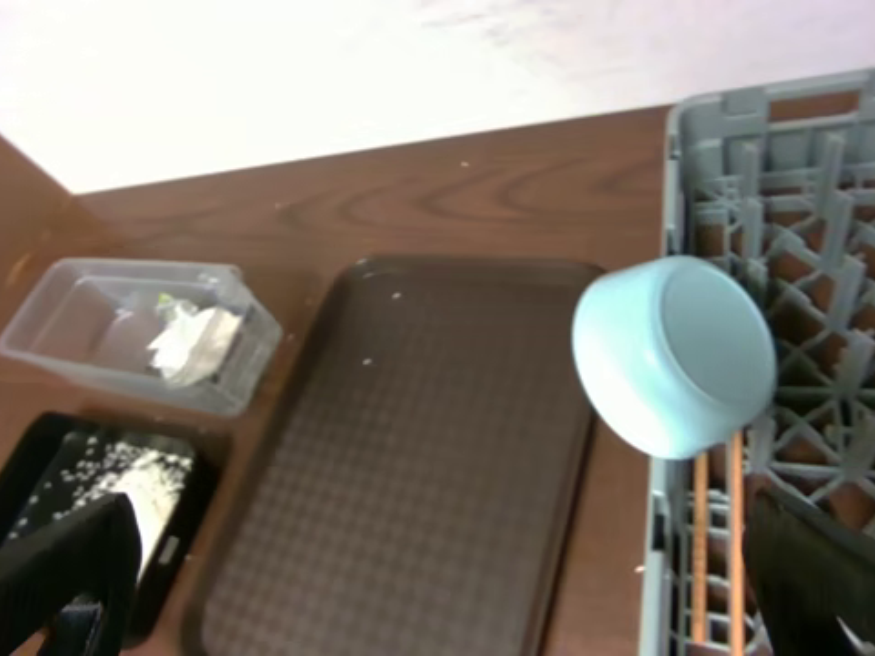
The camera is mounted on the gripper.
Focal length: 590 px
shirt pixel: Not in the image.
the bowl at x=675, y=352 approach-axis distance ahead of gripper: 0.195 metres.
